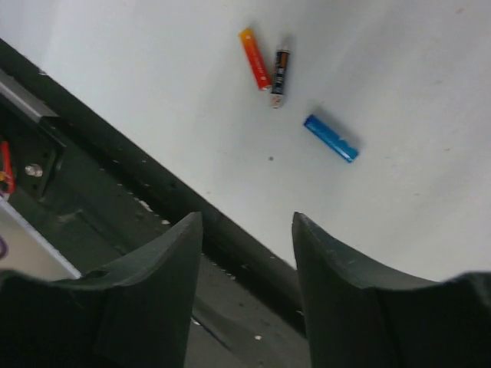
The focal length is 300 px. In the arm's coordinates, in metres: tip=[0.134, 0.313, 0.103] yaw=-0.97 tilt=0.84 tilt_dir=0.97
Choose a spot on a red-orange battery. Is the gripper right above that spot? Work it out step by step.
Red-orange battery: at (246, 36)
Spot straight below the gripper: (290, 194)
Offset right in the picture ≈ -0.028 m
Offset up in the picture ≈ 0.115 m
Picture right, in the arm's axes = (cos(yaw), sin(yaw)) = (cos(-0.97), sin(-0.97)) = (0.565, -0.825)
Picture up, in the arm's axes = (-sin(yaw), cos(yaw)) = (0.825, 0.565)
Move = offset right × picture right + offset up × picture up = -0.028 × (0.565, -0.825) + 0.115 × (0.825, 0.565) = (0.079, 0.088) m
Target = tip + move = (0.134, 0.313) + (0.079, 0.088) = (0.213, 0.401) m
Distance to move = √(0.079² + 0.088²) = 0.118 m
Lined up (within 0.02 m)? 0.118 ≥ 0.02, so no
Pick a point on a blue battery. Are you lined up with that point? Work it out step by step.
Blue battery: at (324, 133)
Spot straight below the gripper: (290, 194)
Offset right in the picture ≈ 0.026 m
Offset up in the picture ≈ 0.045 m
Picture right, in the arm's axes = (cos(yaw), sin(yaw)) = (cos(-0.97), sin(-0.97)) = (0.565, -0.825)
Picture up, in the arm's axes = (-sin(yaw), cos(yaw)) = (0.825, 0.565)
Move = offset right × picture right + offset up × picture up = 0.026 × (0.565, -0.825) + 0.045 × (0.825, 0.565) = (0.052, 0.004) m
Target = tip + move = (0.134, 0.313) + (0.052, 0.004) = (0.186, 0.317) m
Distance to move = √(0.052² + 0.004²) = 0.052 m
Lined up (within 0.02 m)? 0.052 ≥ 0.02, so no
